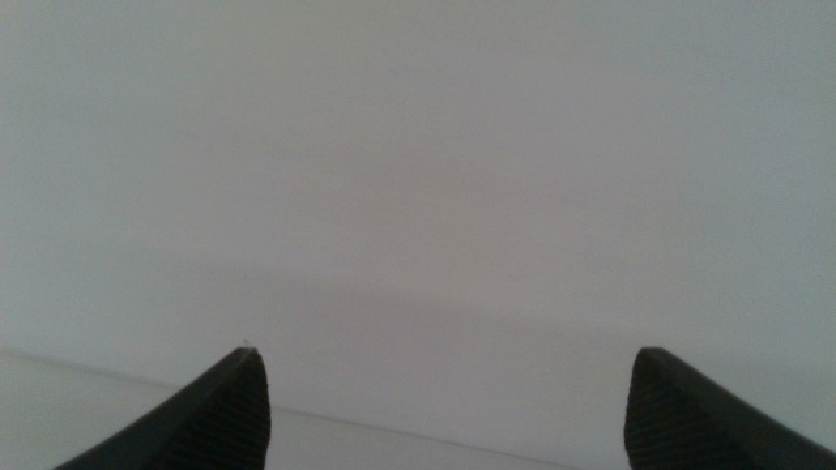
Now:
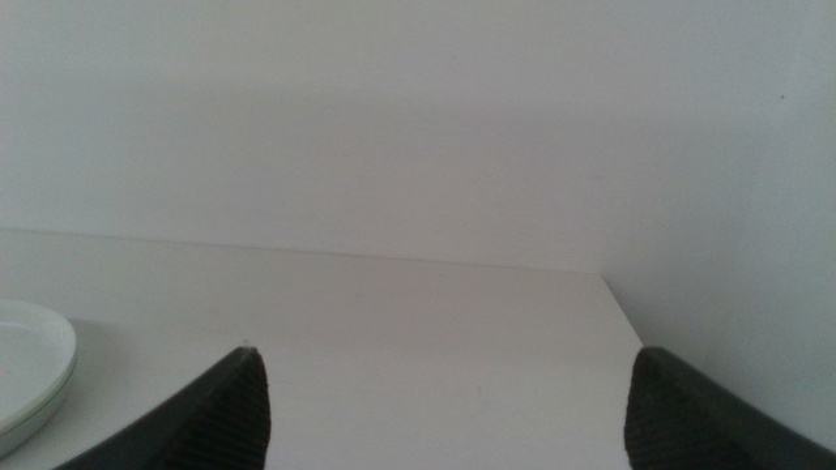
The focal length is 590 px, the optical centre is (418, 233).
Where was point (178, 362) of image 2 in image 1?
out of view
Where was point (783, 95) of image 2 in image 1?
out of view
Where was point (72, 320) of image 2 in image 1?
out of view
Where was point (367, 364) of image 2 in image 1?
out of view
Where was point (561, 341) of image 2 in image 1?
out of view
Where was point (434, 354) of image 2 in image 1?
out of view
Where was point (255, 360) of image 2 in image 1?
on the gripper
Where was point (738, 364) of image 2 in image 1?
out of view
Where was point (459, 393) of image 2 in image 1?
out of view
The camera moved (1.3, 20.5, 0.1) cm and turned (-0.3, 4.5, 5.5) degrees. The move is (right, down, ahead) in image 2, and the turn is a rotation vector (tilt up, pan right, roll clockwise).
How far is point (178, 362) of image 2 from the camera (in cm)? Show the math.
Match in image 1: out of view, so can't triangulate
Estimated depth ~ 43.2 cm
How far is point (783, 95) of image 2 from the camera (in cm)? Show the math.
Match in image 1: out of view, so can't triangulate
Estimated depth ~ 57.9 cm
